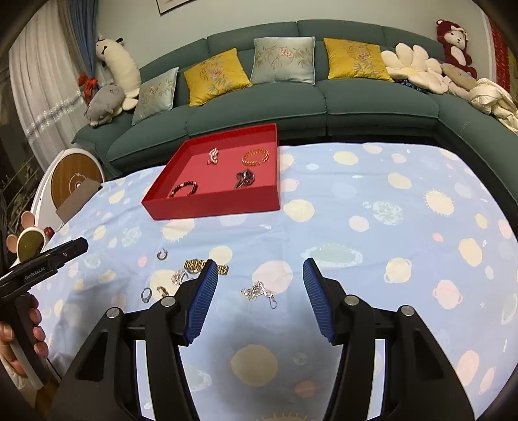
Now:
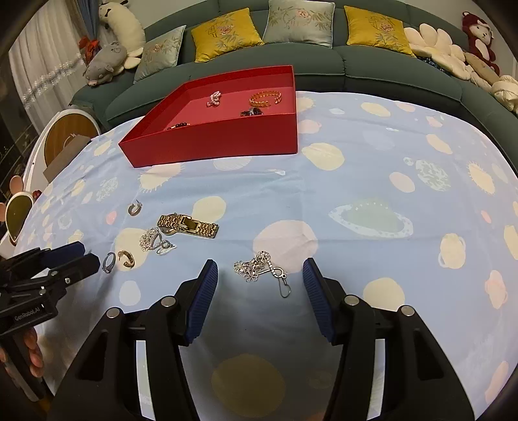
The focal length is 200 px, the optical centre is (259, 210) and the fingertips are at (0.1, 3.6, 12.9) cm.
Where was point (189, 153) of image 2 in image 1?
[199, 212]
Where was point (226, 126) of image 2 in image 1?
[227, 195]
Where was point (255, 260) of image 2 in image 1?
[253, 287]
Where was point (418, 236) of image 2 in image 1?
[366, 264]
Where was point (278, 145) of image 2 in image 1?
[265, 205]
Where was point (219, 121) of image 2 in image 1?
[222, 191]
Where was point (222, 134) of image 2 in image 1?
[225, 200]
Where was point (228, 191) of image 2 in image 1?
[233, 242]
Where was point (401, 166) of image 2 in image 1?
[360, 210]
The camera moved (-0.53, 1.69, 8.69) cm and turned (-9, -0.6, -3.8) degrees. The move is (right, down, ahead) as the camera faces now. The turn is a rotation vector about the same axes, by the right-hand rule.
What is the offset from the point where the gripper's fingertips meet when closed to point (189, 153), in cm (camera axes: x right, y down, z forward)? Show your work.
Match in image 1: (199, 212)
Lens distortion: too large to triangulate
Depth by eye ≈ 22.5 cm
Right of the camera ≈ -8.5 cm
Down from the camera ≈ -6.8 cm
From the fingertips = (right, down, depth) − fingertips = (-8.5, -6.8, 22.5) − (0.1, 3.6, 12.9) = (-8.6, -10.4, 9.6) cm
Between the fingers? no
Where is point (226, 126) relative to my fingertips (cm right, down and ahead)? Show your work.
Match in image 1: (227, 195)
Lens distortion: too large to triangulate
Depth by eye ≈ 19.0 cm
Right of the camera ≈ -3.4 cm
Down from the camera ≈ -8.5 cm
From the fingertips = (right, down, depth) − fingertips = (-3.4, -8.5, 19.0) − (0.1, 3.6, 12.9) = (-3.5, -12.1, 6.1) cm
Between the fingers? no
